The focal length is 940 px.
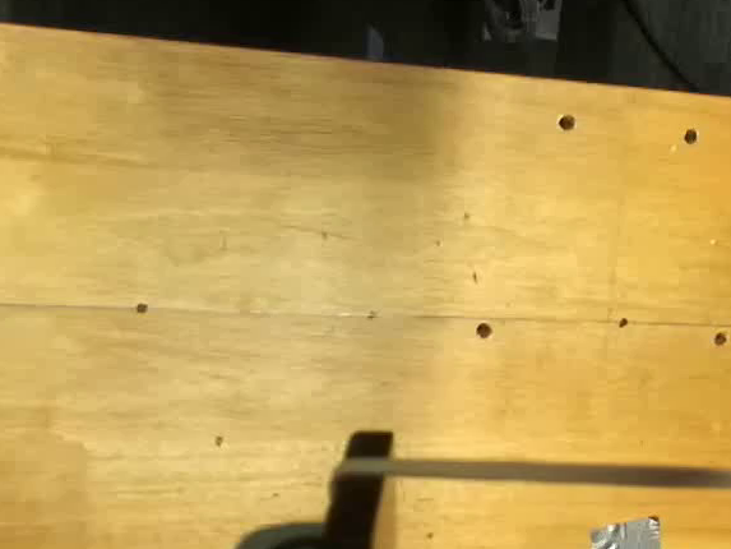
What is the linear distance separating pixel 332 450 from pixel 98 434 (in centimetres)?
13.2

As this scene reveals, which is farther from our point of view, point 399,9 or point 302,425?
point 399,9

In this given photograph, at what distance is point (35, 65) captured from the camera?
0.509 meters

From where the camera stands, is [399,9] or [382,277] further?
[399,9]

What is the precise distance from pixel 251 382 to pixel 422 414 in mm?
103

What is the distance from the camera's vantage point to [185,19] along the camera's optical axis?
1.221 metres

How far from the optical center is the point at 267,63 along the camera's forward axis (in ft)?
1.717

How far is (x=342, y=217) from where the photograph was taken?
0.542 m

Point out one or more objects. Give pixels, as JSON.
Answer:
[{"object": "pale rubber band", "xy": [618, 473]}]

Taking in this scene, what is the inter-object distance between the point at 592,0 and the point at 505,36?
258mm

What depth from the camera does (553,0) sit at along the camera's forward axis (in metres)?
1.120

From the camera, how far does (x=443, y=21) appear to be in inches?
49.17

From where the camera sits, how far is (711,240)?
572 mm

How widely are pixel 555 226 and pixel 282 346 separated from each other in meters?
0.177

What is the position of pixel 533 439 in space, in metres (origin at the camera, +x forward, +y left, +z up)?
(0.578, -0.106, -0.104)

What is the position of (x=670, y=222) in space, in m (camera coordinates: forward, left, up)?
(0.567, -0.189, 0.032)

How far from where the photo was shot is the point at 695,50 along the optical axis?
1.393 m

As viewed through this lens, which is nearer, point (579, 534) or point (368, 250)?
point (368, 250)
